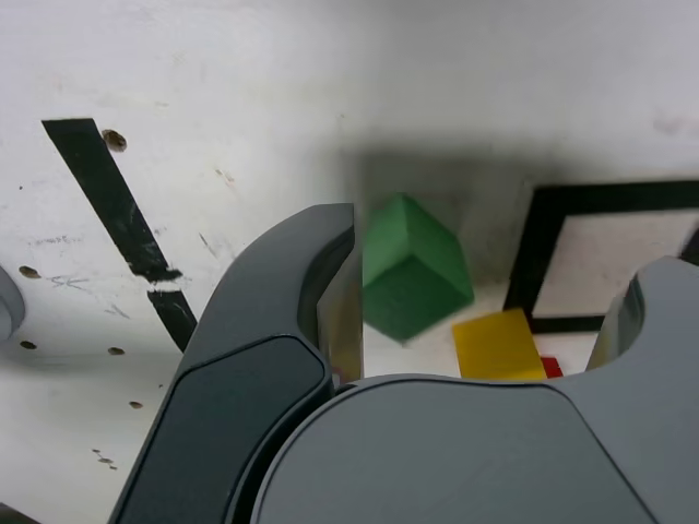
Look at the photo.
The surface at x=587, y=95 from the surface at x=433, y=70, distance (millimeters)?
56
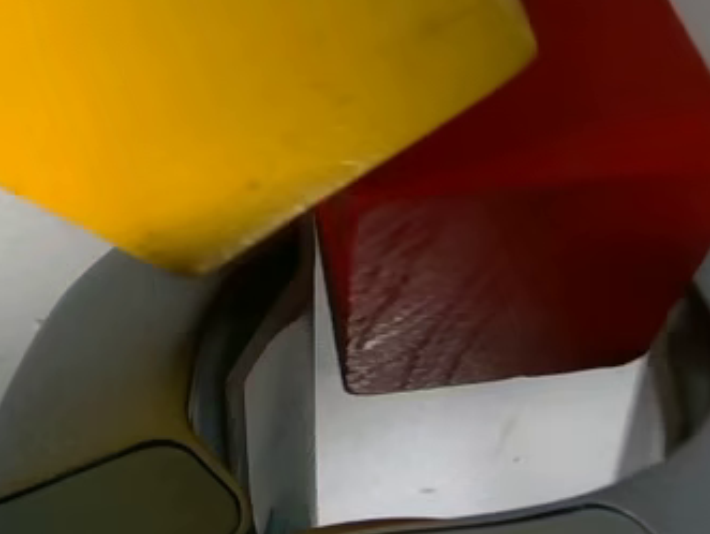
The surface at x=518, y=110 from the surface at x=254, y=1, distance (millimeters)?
33
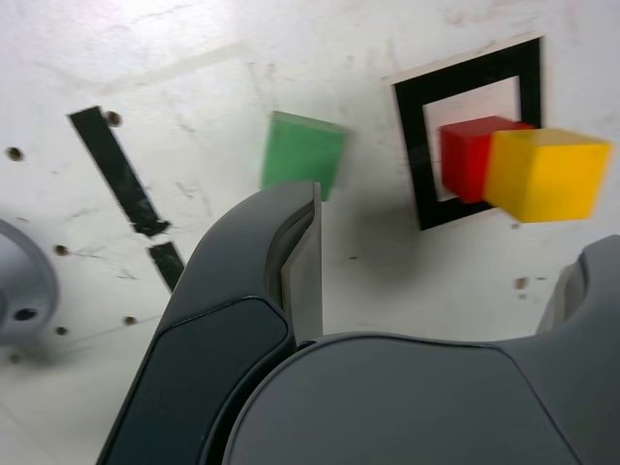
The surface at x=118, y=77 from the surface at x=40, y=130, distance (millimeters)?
59
